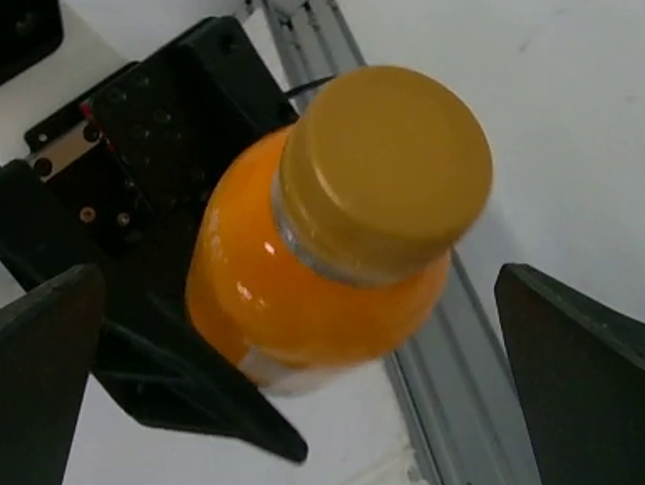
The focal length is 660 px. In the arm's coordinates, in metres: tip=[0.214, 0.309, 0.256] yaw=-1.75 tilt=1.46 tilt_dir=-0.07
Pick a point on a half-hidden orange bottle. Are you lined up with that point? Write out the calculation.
Half-hidden orange bottle: at (334, 224)
Spot straight below the gripper: (297, 281)
Error right in the image: about 0.027 m
Error up in the image: about -0.003 m
Image right, in the arm's axes = (cos(yaw), sin(yaw)) = (cos(-1.75), sin(-1.75)) = (-0.178, -0.984)
Image up, in the arm's axes = (-sin(yaw), cos(yaw)) = (0.984, -0.178)
Move = error right * image right + error up * image up = 0.027 * (-0.178, -0.984) + (-0.003) * (0.984, -0.178) = (-0.008, -0.026) m
Goal = tip + move = (0.214, 0.309) + (-0.008, -0.026) = (0.206, 0.283) m
Distance to move = sqrt((-0.008)^2 + (-0.026)^2) = 0.027 m
Lined up (within 0.02 m)? 0.027 >= 0.02, so no
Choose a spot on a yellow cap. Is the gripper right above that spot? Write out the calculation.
Yellow cap: at (386, 165)
Spot straight below the gripper: (297, 281)
Error right in the image: about 0.038 m
Error up in the image: about 0.006 m
Image right, in the arm's axes = (cos(yaw), sin(yaw)) = (cos(-1.75), sin(-1.75)) = (-0.178, -0.984)
Image up, in the arm's axes = (-sin(yaw), cos(yaw)) = (0.984, -0.178)
Move = error right * image right + error up * image up = 0.038 * (-0.178, -0.984) + 0.006 * (0.984, -0.178) = (-0.001, -0.038) m
Goal = tip + move = (0.214, 0.309) + (-0.001, -0.038) = (0.213, 0.271) m
Distance to move = sqrt((-0.001)^2 + (-0.038)^2) = 0.038 m
Lined up (within 0.02 m)? 0.038 >= 0.02, so no
